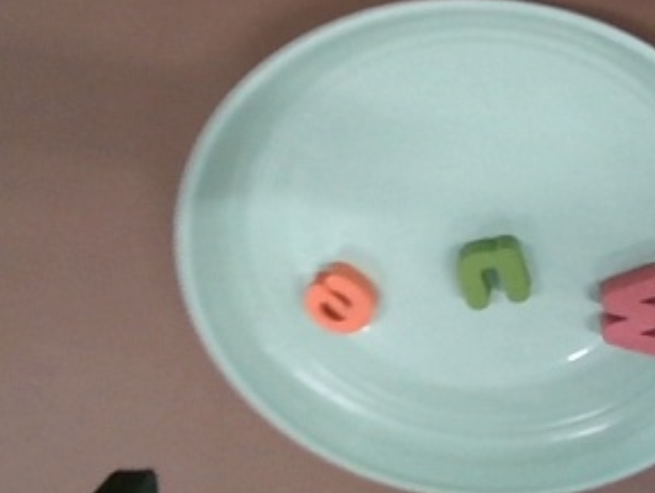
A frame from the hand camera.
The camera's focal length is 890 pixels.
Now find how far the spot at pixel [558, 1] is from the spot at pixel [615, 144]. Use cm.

approximately 5 cm

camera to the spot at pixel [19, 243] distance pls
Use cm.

approximately 35 cm

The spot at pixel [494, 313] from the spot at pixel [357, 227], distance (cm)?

approximately 6 cm

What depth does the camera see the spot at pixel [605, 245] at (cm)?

approximately 29 cm

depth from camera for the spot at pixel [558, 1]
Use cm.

approximately 25 cm

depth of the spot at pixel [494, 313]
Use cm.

approximately 32 cm

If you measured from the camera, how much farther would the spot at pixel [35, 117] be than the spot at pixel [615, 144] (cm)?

approximately 5 cm

